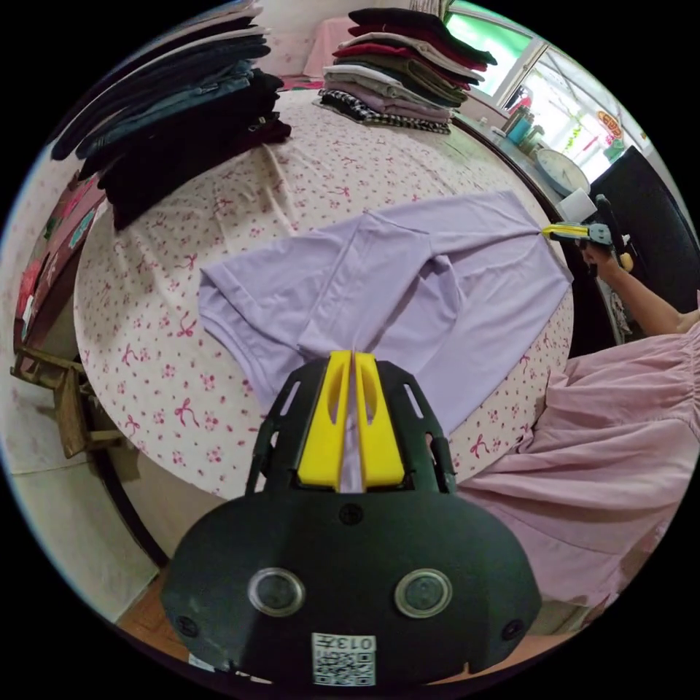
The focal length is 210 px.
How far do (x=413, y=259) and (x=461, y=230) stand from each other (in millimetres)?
147

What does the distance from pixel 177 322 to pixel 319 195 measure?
26.6 cm

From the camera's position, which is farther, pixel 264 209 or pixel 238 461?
pixel 264 209

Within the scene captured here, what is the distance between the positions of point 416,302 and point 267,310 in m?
0.170

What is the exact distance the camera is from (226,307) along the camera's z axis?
0.634 ft

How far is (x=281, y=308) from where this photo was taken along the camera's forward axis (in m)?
0.206

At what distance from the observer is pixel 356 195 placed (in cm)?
26.4

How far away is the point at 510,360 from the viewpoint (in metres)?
0.251

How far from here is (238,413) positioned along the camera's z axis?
186mm

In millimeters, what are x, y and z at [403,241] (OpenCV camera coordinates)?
(69, -156, 251)

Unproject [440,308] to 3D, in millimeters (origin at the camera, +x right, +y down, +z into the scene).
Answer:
(109, -58, 237)

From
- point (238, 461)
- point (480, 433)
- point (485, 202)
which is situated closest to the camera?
point (238, 461)

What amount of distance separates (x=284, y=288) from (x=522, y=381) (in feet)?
1.185

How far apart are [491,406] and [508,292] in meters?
0.193

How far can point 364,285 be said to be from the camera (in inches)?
8.91

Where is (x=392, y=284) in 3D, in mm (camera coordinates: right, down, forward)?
(47, -84, 230)

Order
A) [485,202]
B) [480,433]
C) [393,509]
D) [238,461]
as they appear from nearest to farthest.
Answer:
[393,509] < [238,461] < [480,433] < [485,202]

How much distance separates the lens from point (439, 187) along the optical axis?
1.014ft

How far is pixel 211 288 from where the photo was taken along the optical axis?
189mm

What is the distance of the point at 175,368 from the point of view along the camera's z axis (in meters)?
0.180

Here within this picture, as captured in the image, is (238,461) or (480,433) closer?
(238,461)

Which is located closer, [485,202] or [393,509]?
[393,509]

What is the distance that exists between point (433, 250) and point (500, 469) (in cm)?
32.8
